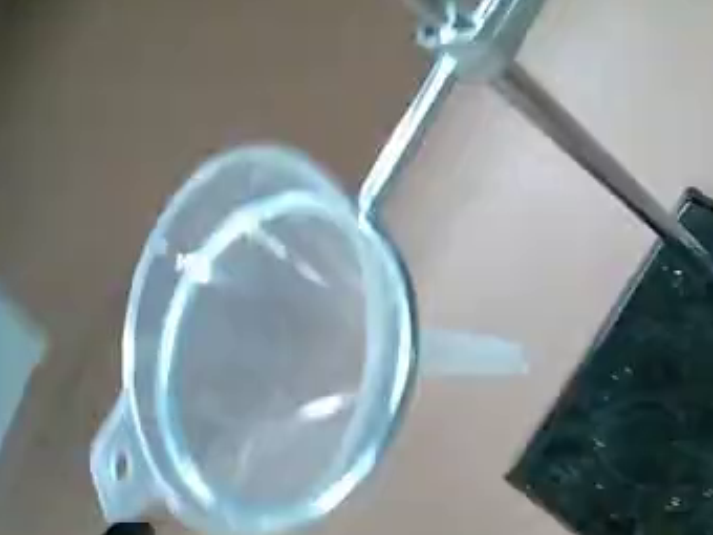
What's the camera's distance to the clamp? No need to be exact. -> approximately 7 inches
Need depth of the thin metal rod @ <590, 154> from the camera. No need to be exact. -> approximately 10 inches
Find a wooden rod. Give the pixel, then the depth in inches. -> not in the image
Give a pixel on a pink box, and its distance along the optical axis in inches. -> no pink box visible
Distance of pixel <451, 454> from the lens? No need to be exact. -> approximately 21 inches
